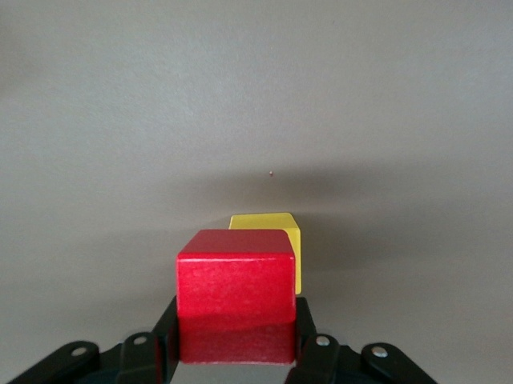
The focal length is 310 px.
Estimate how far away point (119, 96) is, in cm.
23.6
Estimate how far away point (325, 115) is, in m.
0.245
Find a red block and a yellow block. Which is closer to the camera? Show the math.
Red block: pixel (236, 279), depth ≈ 12.9 cm
Yellow block: pixel (284, 222), depth ≈ 23.4 cm
Compare the depths: 12.9 < 23.4
Answer: red block
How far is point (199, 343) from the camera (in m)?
0.132
